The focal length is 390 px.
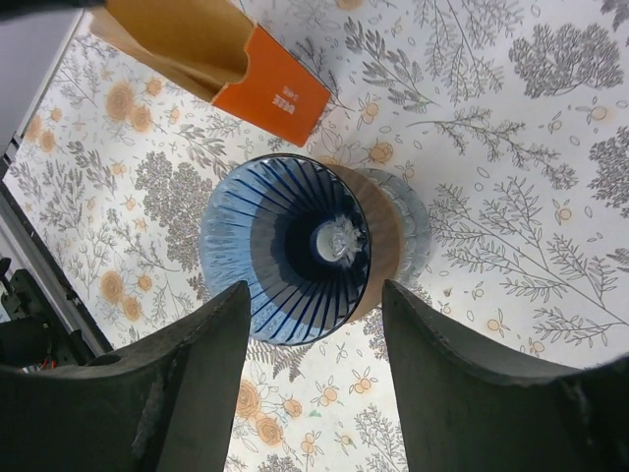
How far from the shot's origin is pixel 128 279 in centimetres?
45.4

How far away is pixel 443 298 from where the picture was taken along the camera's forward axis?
311 mm

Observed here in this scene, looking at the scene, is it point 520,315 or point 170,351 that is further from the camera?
point 520,315

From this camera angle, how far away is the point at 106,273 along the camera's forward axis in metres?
0.47

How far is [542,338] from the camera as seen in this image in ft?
0.93

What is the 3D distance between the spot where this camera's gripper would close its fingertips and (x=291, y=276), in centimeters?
9.5

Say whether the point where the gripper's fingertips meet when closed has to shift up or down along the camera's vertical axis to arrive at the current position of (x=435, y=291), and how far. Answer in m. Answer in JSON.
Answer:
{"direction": "down", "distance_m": 0.022}

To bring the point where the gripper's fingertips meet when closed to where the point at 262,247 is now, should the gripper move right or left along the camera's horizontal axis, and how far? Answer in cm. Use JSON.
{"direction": "left", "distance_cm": 3.2}

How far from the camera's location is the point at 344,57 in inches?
13.26

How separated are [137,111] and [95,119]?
7.1 cm

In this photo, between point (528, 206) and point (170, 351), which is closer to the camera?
point (170, 351)

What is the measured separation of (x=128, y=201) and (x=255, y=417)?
28.2 centimetres

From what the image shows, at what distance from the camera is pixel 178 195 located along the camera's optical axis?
0.42 metres

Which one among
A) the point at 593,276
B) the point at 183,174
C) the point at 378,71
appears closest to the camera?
the point at 593,276

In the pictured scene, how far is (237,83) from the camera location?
0.24 m

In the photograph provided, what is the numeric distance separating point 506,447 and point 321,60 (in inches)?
13.70

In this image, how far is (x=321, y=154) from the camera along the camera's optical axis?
349 mm

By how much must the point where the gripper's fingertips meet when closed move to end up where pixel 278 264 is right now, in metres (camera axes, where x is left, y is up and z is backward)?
(0.023, 0.004, -0.093)

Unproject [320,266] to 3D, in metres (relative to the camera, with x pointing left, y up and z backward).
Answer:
(-0.002, -0.018, -0.254)

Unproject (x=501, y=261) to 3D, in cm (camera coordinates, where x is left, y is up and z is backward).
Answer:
(-14.0, -1.6, -29.3)

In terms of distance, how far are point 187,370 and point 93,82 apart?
510 millimetres

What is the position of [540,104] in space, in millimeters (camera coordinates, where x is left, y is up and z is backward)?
(-162, 99, -279)

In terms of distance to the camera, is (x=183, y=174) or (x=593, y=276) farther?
(x=183, y=174)

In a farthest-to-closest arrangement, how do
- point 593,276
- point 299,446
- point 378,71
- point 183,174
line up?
point 183,174 > point 299,446 > point 378,71 > point 593,276

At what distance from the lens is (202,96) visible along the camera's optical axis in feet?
0.79

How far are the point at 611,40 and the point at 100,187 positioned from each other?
1.690 ft

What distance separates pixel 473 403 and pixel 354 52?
0.33 meters
